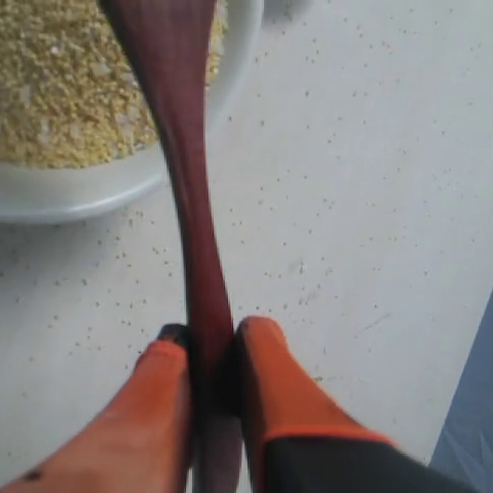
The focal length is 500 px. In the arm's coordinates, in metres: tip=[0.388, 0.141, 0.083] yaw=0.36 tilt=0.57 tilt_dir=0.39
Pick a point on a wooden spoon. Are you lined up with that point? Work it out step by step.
Wooden spoon: pixel (162, 35)
Going straight down, the gripper lands at: (73, 236)
Gap right in the picture ≈ -0.013 m (measured parallel to the ground, though from here the point appears right of the landing spot)
Gap up in the picture ≈ 0.073 m
Picture right, in the arm's axes = (cos(yaw), sin(yaw)) = (cos(0.36), sin(0.36)) = (0.936, 0.352)
Picture up, in the arm's axes = (-sin(yaw), cos(yaw)) = (-0.352, 0.936)
Move = gap right * picture right + gap up * picture up = -0.013 * (0.936, 0.352) + 0.073 * (-0.352, 0.936) = (-0.038, 0.064) m
Target = tip + move = (0.388, 0.141) + (-0.038, 0.064) = (0.350, 0.205) m
Distance to move = sqrt((-0.038)^2 + 0.064^2) = 0.074 m
Lined up (within 0.02 m)? 0.074 >= 0.02, so no
